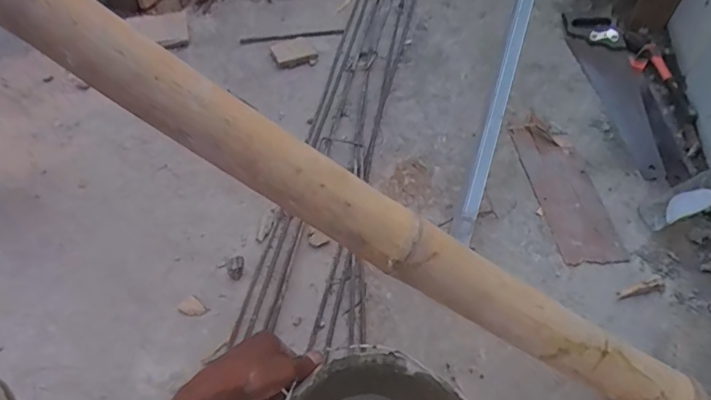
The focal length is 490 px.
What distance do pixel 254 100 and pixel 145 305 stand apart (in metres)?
0.491

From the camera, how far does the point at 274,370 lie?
19.10 inches

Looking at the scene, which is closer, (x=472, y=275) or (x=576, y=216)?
(x=472, y=275)

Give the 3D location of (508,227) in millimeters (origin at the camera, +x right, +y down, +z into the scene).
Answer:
(287, 52, 916)

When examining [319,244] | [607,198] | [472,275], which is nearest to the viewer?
[472,275]

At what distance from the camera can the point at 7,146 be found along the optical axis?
2.568ft

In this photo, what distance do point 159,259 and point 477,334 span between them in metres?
0.546

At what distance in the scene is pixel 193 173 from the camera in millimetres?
911

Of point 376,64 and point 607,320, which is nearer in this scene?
point 607,320

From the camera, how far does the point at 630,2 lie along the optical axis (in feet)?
4.511

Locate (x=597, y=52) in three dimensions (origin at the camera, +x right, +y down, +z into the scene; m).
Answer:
(0.609, -0.371, 1.225)

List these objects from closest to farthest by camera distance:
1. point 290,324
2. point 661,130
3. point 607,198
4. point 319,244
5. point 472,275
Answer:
point 472,275, point 290,324, point 319,244, point 607,198, point 661,130

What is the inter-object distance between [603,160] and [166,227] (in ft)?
2.884

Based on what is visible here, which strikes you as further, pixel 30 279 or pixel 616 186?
pixel 616 186

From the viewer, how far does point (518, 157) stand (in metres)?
1.020

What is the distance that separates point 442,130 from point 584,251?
379 millimetres

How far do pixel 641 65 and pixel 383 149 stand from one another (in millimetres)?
701

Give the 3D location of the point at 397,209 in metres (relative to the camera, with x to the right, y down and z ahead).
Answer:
(0.050, 0.011, 0.575)

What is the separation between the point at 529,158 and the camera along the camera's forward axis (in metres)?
1.018

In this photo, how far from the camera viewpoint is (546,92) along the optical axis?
1.141 m

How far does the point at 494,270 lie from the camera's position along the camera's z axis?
602mm

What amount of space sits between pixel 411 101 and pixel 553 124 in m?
0.317

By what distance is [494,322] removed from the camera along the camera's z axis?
604 mm
